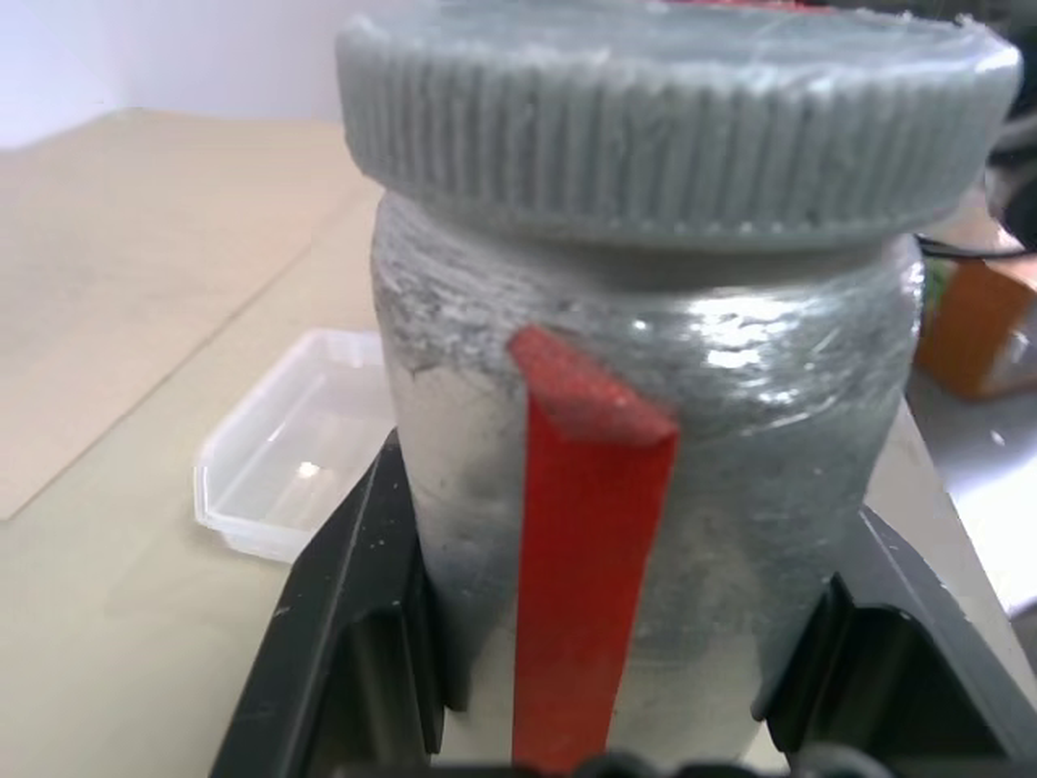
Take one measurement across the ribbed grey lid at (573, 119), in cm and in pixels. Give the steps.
Real size: about 5.4 cm
Opposite edges: (342, 108), (994, 141)
Size in pixels = sqrt((994 - 342)^2 + (141 - 108)^2) = 653 px
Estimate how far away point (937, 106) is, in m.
0.046
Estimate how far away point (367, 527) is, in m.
0.067
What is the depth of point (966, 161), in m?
0.050
